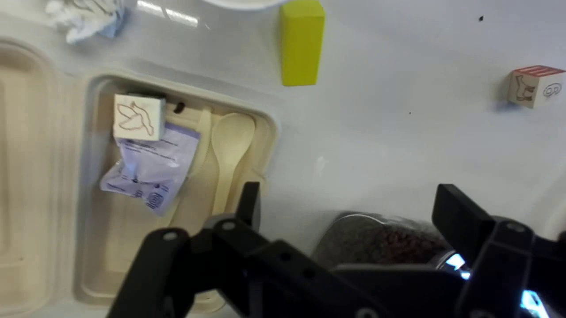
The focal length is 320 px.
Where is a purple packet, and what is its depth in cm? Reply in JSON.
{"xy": [159, 163], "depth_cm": 27.0}
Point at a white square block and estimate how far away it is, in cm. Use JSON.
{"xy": [139, 118], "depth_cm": 23.1}
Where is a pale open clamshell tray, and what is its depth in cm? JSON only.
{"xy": [130, 236], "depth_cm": 30.8}
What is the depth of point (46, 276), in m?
0.29
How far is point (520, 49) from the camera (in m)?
0.30
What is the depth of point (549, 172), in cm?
37.6
